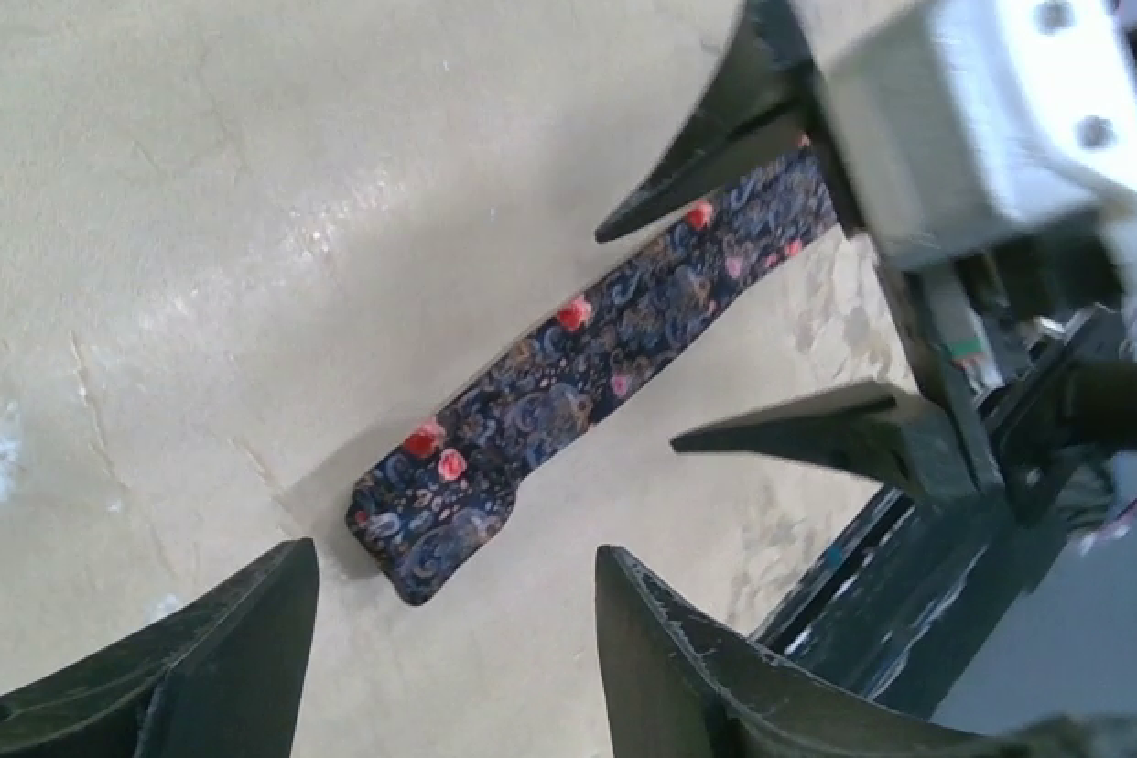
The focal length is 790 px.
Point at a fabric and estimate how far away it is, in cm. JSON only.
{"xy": [433, 506], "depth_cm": 25.9}
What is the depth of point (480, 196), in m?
0.312
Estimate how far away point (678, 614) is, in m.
0.105
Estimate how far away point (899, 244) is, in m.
0.140
